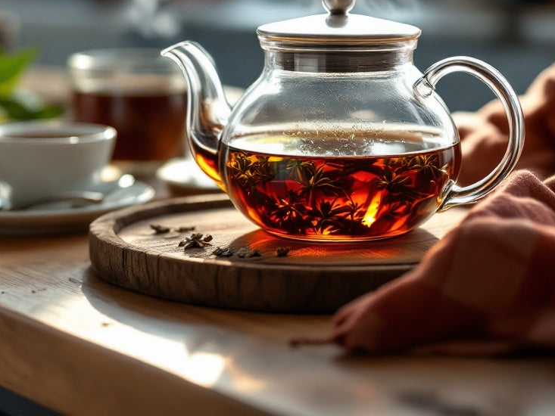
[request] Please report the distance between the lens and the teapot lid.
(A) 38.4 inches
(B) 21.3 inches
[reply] A
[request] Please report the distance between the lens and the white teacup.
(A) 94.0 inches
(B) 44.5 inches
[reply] B
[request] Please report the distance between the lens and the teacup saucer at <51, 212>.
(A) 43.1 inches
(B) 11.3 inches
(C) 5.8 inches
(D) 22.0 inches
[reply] A
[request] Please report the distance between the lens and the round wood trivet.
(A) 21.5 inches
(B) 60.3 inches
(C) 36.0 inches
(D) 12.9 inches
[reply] C
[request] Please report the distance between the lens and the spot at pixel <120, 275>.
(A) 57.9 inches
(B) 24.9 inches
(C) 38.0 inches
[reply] C
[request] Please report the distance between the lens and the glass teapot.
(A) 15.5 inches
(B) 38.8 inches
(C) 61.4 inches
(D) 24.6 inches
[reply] B
